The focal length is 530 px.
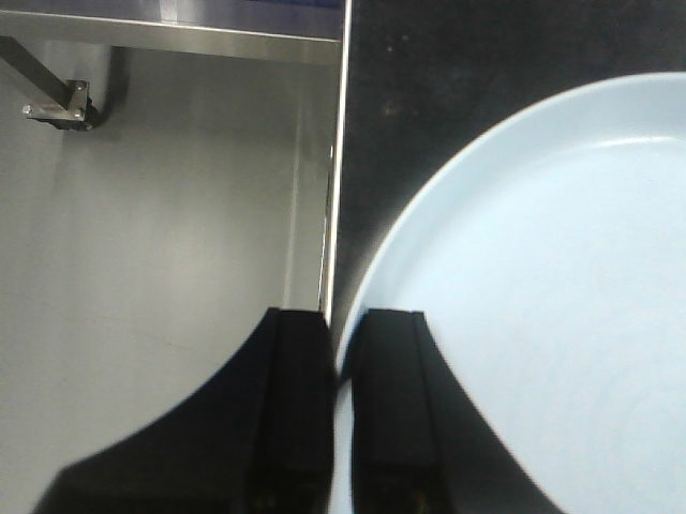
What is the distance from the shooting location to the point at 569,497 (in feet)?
0.472

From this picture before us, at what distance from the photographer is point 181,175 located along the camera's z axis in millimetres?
982

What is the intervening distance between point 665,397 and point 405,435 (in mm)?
111

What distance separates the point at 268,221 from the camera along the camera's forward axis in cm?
96.7

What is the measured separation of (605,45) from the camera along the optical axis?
0.175 m

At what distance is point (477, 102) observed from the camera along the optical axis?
0.560ft

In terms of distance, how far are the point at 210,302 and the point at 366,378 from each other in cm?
87.2

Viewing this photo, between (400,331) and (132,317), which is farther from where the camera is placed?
(132,317)

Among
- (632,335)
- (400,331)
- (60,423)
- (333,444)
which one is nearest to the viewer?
(333,444)

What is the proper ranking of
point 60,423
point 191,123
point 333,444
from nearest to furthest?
point 333,444 → point 60,423 → point 191,123

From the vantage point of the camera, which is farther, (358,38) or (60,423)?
(60,423)

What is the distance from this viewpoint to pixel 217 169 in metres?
0.986

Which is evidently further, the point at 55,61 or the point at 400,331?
the point at 55,61

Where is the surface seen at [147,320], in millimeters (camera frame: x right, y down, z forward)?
(-321, 146, 926)

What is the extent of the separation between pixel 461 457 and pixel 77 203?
39.92 inches

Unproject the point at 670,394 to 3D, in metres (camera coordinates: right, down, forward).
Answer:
(0.097, 0.045, 0.151)

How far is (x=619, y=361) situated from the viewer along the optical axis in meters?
0.151

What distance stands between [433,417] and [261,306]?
2.855ft

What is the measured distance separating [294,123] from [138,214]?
0.335 m

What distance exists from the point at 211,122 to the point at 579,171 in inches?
36.15

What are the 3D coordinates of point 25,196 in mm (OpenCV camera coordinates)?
(-555, -75, 963)

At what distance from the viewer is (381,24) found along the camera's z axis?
178 millimetres

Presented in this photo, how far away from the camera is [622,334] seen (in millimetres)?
152
